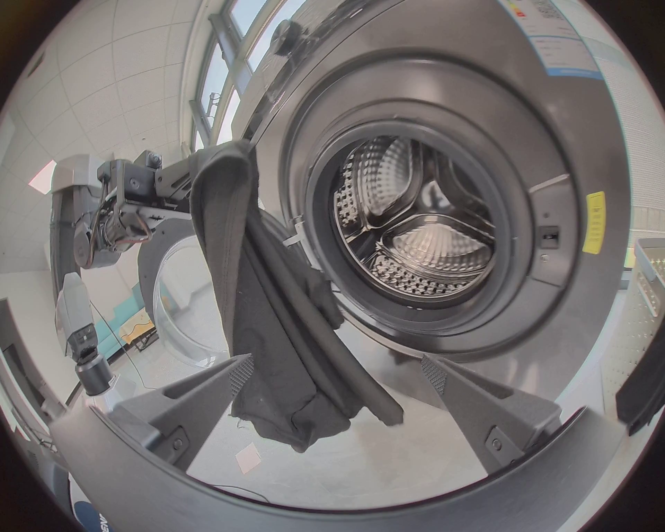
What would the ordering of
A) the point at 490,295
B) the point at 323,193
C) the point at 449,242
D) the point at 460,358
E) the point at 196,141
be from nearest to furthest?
the point at 490,295 → the point at 460,358 → the point at 323,193 → the point at 449,242 → the point at 196,141

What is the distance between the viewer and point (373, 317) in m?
0.36

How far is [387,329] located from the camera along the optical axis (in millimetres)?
346

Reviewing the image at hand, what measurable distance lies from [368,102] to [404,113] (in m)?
0.05

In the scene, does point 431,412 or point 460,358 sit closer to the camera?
point 460,358

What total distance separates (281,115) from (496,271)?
14.03 inches

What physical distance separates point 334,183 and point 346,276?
190 mm

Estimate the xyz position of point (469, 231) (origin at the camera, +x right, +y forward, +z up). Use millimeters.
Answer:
(350, 395, 89)

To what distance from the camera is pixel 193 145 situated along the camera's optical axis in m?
2.54

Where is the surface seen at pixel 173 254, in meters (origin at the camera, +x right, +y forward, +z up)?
(-0.334, 0.297, 0.024)

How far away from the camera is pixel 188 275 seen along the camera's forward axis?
0.32m

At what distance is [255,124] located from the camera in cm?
26.7

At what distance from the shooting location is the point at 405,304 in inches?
13.82

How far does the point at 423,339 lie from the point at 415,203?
1.156 feet

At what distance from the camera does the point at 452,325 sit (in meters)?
0.22

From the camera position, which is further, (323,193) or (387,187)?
(387,187)

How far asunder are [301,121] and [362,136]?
11.5cm

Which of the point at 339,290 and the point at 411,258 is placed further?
the point at 411,258

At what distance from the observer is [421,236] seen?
0.51 metres

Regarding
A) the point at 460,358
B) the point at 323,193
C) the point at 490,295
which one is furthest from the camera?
the point at 323,193

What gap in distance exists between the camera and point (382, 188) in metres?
0.51

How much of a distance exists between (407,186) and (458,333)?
0.39m

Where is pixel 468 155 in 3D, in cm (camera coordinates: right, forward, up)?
(11.9, 12.1, 9.9)
